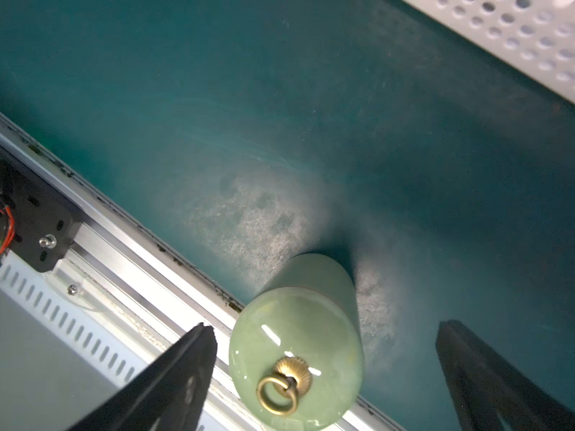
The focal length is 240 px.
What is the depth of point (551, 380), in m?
0.21
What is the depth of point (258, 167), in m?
0.23
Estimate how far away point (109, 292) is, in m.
0.24
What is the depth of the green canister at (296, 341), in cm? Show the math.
Actual size ≈ 7.5 cm
Opposite edges: (230, 341), (361, 341)
Apparent size = 361 − 230 = 131 px
Depth = focal length × actual size ÷ apparent size = 240 × 7.5 ÷ 131 = 13.7 cm
